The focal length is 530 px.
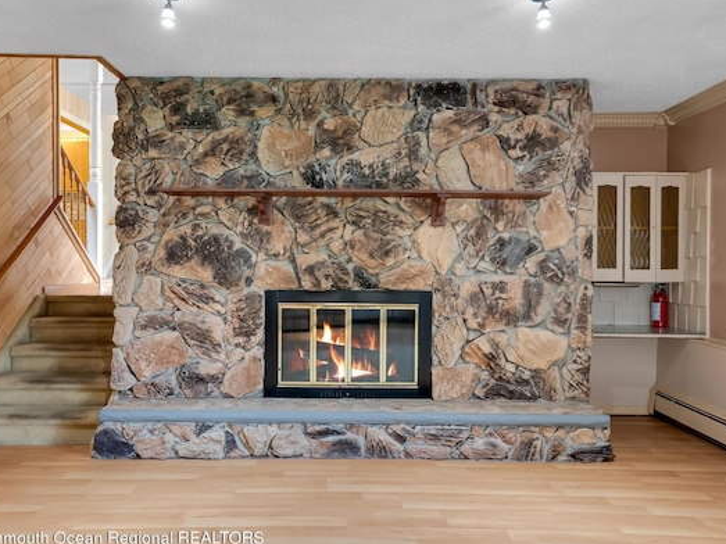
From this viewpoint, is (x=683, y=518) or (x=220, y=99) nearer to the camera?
(x=683, y=518)

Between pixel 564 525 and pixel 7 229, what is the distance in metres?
4.22

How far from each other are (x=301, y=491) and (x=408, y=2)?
7.81ft

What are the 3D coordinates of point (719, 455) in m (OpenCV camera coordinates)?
(2.20, 1.14, 3.31)

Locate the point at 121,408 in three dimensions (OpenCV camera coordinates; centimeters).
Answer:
(-141, 80, 308)

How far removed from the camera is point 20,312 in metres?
4.05

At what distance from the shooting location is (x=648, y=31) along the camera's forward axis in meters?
2.64

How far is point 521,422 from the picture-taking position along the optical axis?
3.08 meters

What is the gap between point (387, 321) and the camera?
11.1ft

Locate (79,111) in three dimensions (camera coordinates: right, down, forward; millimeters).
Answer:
(-3487, -1974, 6479)

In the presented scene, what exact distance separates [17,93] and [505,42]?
3.81 m

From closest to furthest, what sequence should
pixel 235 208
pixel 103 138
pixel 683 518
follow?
pixel 683 518, pixel 235 208, pixel 103 138

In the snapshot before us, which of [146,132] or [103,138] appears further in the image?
[103,138]

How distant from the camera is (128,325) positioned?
10.8ft

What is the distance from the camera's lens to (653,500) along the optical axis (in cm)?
265

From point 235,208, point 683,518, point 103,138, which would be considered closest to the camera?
point 683,518

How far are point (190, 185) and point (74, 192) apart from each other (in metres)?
3.28

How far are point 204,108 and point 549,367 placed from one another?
269 cm

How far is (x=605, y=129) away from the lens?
4.19m

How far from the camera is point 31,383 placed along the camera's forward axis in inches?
141

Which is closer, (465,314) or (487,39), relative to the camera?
(487,39)

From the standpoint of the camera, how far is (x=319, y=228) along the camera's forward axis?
10.8 ft

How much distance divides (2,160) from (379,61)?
9.81ft
